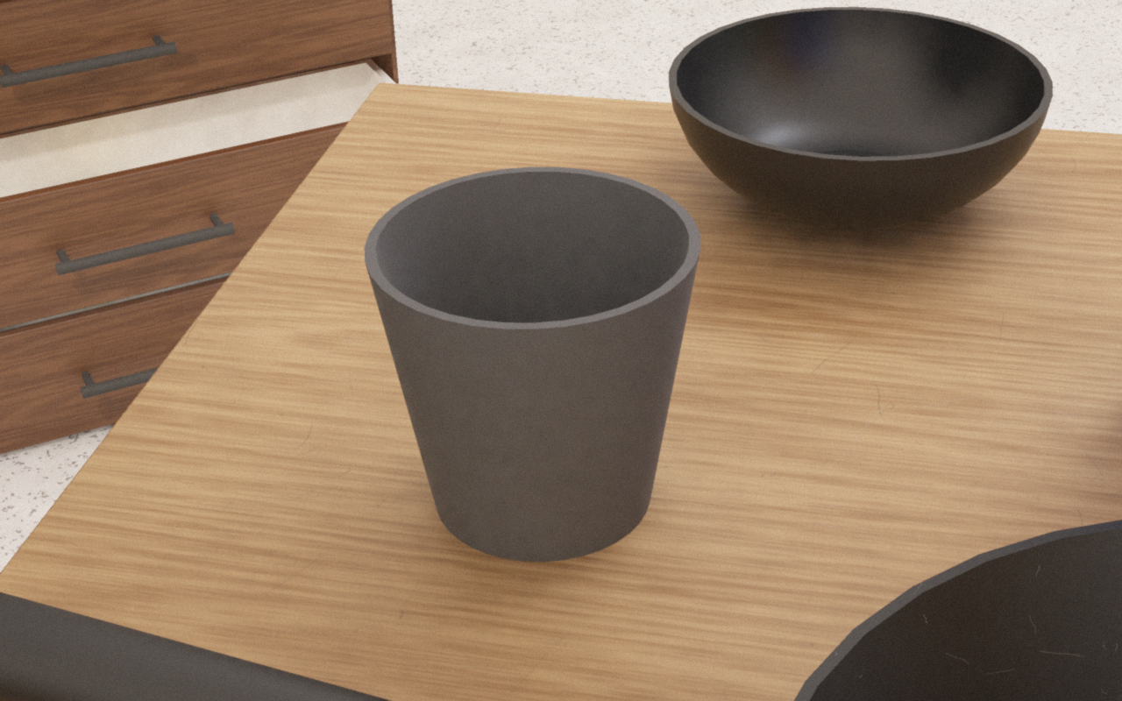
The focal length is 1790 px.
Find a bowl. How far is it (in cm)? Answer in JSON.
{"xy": [858, 110], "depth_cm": 71.1}
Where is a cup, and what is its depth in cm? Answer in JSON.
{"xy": [536, 394], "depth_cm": 45.3}
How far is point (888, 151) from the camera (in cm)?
69.6
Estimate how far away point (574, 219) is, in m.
0.52
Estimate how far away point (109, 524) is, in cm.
51.5
